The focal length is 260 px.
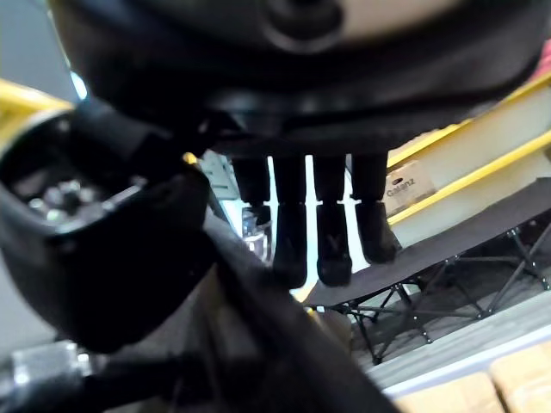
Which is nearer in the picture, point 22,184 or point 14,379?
point 22,184

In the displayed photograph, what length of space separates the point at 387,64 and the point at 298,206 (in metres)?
0.08

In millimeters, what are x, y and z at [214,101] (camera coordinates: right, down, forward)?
(-12, -20, 46)

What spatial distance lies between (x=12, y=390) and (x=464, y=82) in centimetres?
18.3

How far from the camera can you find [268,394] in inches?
2.43

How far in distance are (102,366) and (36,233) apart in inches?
3.02

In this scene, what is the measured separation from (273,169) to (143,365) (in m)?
0.09

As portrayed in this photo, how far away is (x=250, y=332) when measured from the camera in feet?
0.21

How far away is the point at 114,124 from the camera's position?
0.06 meters

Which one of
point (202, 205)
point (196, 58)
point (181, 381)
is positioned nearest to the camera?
point (196, 58)

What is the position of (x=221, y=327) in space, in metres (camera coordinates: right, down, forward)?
(-0.017, 0.033, 0.075)

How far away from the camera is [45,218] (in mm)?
45

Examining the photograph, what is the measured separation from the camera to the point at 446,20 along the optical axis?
4.0cm

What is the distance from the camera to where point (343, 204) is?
4.83 inches

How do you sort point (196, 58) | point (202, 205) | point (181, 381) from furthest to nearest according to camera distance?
point (181, 381), point (202, 205), point (196, 58)

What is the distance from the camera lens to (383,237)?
0.12m

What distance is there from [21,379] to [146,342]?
0.264ft

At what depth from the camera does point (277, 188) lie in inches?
4.67

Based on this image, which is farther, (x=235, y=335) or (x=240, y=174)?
(x=240, y=174)

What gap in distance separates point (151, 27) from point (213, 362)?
8.4cm

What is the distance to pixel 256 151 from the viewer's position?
0.06 m

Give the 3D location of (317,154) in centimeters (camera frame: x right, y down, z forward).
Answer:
(1.0, -1.5, 7.1)
